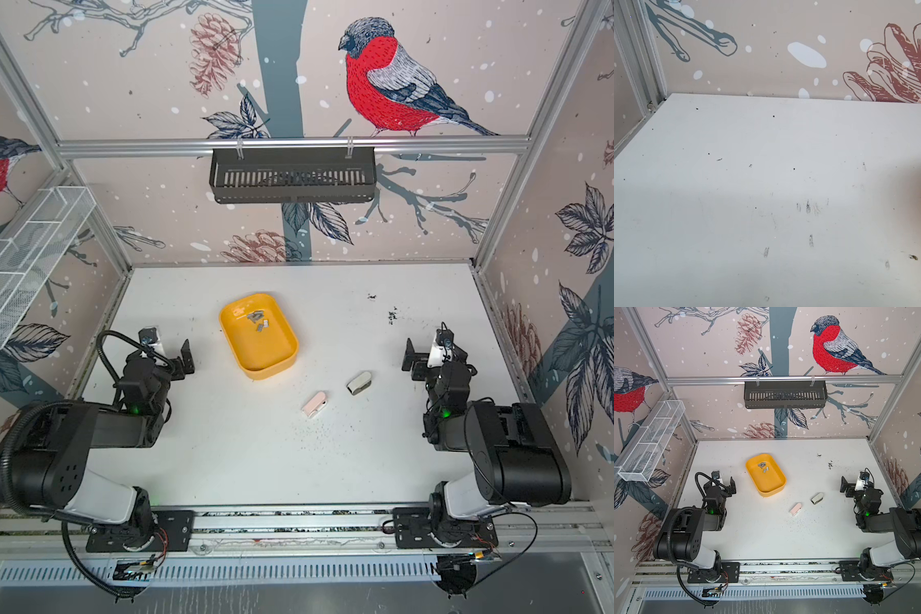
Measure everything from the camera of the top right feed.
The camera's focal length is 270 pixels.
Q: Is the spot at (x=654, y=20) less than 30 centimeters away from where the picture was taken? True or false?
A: False
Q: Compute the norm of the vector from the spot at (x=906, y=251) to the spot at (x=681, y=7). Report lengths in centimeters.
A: Straight line: 43.2 centimeters.
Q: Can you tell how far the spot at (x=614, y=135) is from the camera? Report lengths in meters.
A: Roughly 0.441 meters.
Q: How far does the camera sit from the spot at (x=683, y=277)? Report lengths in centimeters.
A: 21.4 centimeters from the camera.
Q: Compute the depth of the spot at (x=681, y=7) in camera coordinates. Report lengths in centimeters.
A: Somewhere near 43.7 centimeters.
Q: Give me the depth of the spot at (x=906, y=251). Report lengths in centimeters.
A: Estimated at 21.9 centimeters.
